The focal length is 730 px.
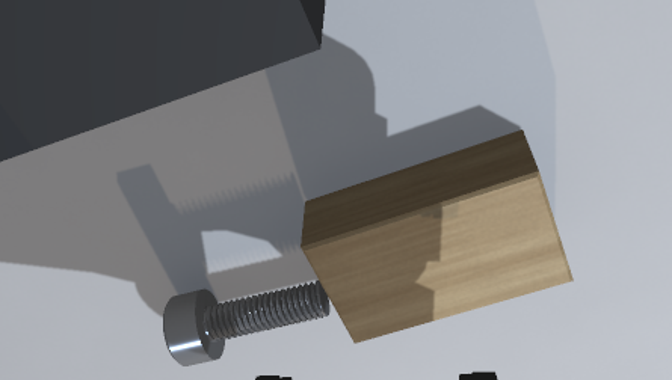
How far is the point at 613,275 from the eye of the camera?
158mm

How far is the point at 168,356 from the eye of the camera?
17.5 centimetres

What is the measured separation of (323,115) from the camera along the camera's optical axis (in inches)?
5.42

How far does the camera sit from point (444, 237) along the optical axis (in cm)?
13.3

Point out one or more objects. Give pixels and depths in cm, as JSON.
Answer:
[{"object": "block", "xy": [435, 239], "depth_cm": 13.3}, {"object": "bolt", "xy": [212, 323], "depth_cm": 15.4}]

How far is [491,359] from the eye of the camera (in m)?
0.173

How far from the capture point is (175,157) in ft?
0.471

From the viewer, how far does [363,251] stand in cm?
13.5

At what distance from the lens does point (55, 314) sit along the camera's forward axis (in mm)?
168

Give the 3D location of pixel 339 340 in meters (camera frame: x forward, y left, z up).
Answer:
(0.171, -0.001, -0.035)
